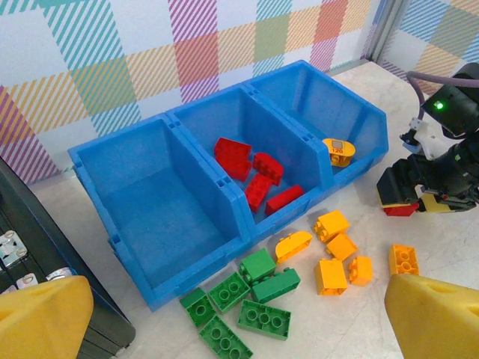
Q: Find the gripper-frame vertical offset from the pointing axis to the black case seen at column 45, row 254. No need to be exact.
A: The up/down move of the end effector in its own frame that lines it up with the black case seen at column 45, row 254 is 7 cm down.
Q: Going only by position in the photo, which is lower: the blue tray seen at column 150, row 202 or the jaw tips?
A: In the photo, the jaw tips appear lower than the blue tray seen at column 150, row 202.
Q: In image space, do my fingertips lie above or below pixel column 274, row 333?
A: The fingertips appear above pixel column 274, row 333 in the frame.
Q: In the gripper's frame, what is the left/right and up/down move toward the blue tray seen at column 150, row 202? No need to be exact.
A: Aligning the claw with the blue tray seen at column 150, row 202 in the gripper frame takes 14 cm to the left and 18 cm down.
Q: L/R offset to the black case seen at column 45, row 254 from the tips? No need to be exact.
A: My estimate is 14 cm to the left.
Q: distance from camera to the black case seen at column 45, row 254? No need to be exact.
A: 21 cm.
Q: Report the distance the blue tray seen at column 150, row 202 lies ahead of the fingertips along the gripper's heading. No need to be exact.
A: Looks like 36 cm.
